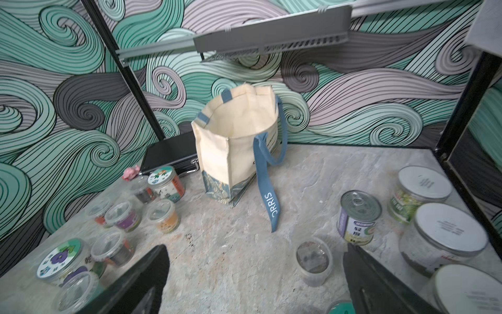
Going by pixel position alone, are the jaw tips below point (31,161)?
yes
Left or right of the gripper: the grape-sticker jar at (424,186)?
right
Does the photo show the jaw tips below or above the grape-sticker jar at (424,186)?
below
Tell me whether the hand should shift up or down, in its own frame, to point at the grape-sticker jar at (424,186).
down
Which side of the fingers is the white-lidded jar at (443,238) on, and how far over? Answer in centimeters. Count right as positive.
29.9
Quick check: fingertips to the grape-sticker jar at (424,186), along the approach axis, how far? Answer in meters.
0.235
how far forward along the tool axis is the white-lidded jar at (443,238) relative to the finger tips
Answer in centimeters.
13.7
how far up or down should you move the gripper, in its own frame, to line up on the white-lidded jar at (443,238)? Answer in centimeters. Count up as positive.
-14.9
